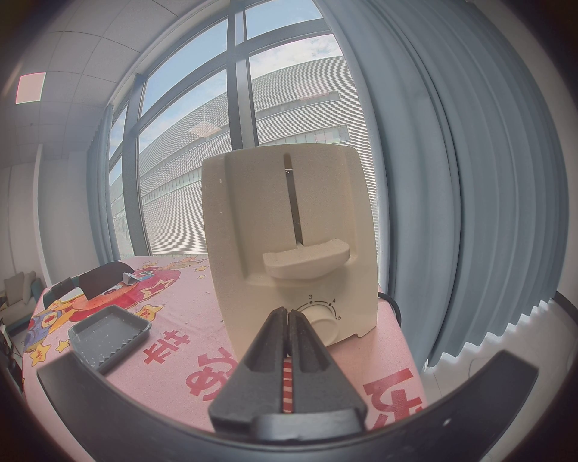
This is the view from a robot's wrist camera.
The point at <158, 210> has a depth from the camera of 116 cm.
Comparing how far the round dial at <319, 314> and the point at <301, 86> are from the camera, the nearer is the round dial at <319, 314>.
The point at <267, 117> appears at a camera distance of 75 cm.
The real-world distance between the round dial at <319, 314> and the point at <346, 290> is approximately 3 cm.
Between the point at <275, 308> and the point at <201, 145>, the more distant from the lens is the point at <201, 145>.
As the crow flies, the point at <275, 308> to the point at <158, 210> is 160 cm.
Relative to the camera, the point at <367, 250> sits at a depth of 11 cm.
